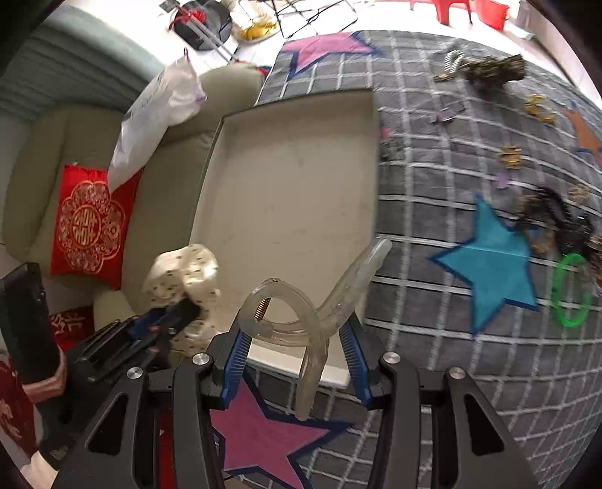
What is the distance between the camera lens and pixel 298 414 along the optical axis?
0.407ft

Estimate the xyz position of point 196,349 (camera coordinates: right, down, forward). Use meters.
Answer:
(-0.080, 0.076, 0.167)

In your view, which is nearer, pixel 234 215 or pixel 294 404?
pixel 294 404

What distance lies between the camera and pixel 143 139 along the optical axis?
455 millimetres

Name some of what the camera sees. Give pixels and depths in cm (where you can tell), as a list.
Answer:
- grey checked cloth (430, 267): 18.1 cm
- clear hair clip (301, 312)

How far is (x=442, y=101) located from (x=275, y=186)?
237mm

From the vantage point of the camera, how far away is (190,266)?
0.164 metres

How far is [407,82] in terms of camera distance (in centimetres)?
21.0

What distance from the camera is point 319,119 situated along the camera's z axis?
24.2cm

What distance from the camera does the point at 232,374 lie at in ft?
0.244

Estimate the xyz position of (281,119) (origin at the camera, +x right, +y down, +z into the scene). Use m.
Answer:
(-0.016, -0.175, 0.258)

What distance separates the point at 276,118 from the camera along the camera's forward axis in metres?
0.260

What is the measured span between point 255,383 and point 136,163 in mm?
643

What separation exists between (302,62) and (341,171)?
24.7 centimetres

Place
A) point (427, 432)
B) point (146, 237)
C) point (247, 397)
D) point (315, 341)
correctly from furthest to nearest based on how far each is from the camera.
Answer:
point (146, 237) > point (247, 397) > point (427, 432) > point (315, 341)

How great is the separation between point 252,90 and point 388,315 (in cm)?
55.2

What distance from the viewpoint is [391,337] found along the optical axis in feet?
0.609

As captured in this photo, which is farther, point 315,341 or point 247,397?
point 247,397
